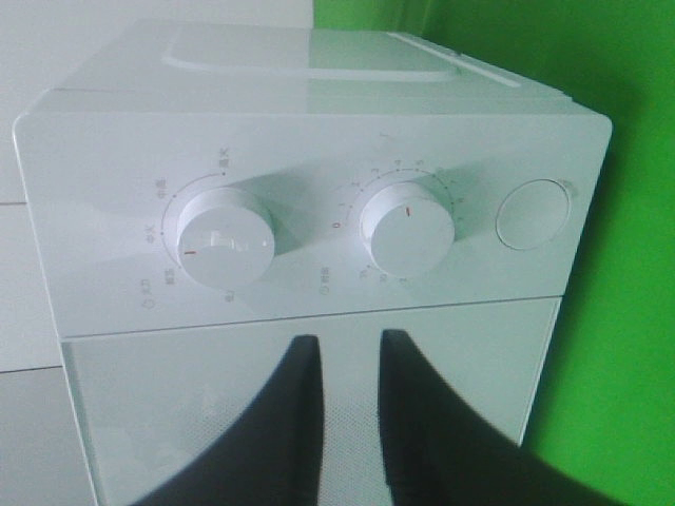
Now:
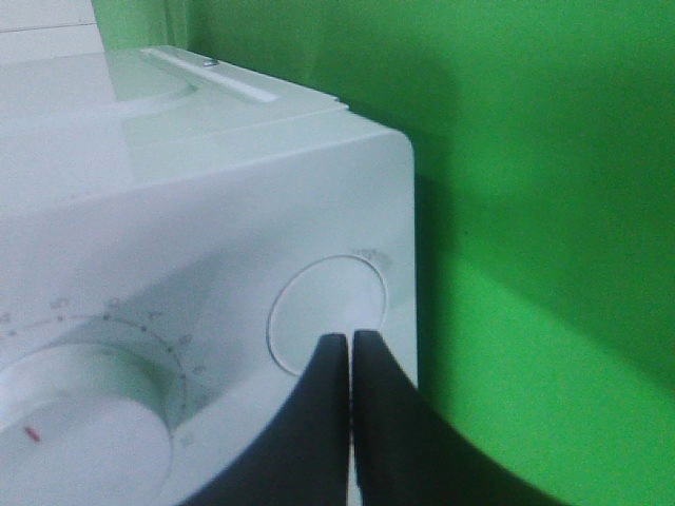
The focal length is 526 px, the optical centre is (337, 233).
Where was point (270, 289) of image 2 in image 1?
[508, 187]
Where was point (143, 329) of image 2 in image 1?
[446, 188]
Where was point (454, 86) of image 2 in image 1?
[644, 98]
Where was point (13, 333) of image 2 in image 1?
[397, 170]
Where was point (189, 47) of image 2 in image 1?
[424, 37]
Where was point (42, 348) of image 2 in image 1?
[404, 182]
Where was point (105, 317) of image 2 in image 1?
[433, 176]
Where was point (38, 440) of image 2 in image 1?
[409, 215]
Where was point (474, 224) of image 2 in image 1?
[634, 183]
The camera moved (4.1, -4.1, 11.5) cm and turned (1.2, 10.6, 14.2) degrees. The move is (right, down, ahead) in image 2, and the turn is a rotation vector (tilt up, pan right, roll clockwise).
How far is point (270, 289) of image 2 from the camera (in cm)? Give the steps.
Match in image 1: (508, 187)
Lens distortion: small
With the camera's turn undone = (508, 187) rotated by (-1.2, -10.6, -14.2) degrees = (392, 172)
Parallax in x = 392 - 270 = 122 px
Pixels from centre = 392 - 337 = 55 px
Depth = (focal length × move right - pixels from centre × move ahead) / parallax = (526 × 4.1 - 55 × 11.5) / 122 = (2156.6 - 632.5) / 122 = 1524.1 / 122 = 12.5 cm
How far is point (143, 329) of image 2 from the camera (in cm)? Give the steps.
Match in image 1: (446, 188)
Lens distortion: small
With the camera's turn undone = (446, 188) rotated by (-1.2, -10.6, -14.2) degrees = (335, 187)
Parallax in x = 335 - 143 = 192 px
Pixels from centre = 335 - 337 = -2 px
Depth = (focal length × move right - pixels from centre × move ahead) / parallax = (526 × 4.1 - (-2) × 11.5) / 192 = (2156.6 - (-23)) / 192 = 2179.6 / 192 = 11.4 cm
